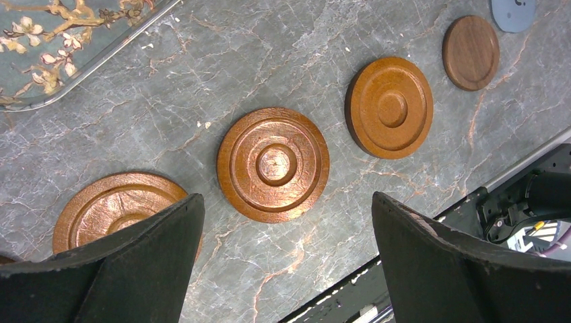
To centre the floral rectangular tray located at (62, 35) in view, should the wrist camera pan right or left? Left.
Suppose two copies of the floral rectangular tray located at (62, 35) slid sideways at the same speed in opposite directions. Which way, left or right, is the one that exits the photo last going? Right.
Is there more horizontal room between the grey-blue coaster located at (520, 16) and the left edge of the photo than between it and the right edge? Yes.
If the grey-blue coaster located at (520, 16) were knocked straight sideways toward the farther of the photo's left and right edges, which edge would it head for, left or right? Left.
